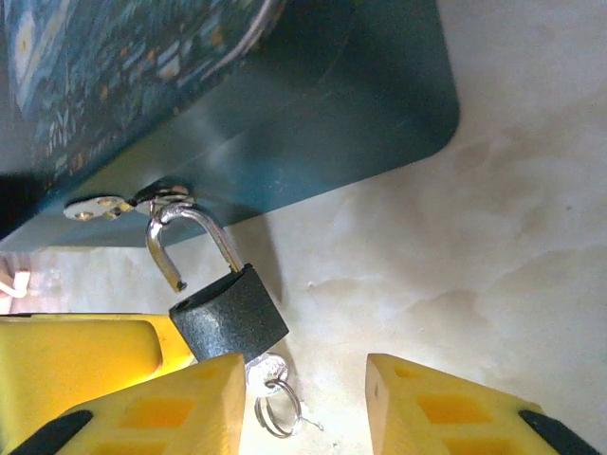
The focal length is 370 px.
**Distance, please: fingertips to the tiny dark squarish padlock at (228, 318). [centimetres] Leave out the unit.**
3.9

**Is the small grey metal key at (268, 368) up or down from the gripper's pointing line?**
down

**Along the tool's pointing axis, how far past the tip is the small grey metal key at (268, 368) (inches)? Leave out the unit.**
1.5

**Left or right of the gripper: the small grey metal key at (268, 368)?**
left

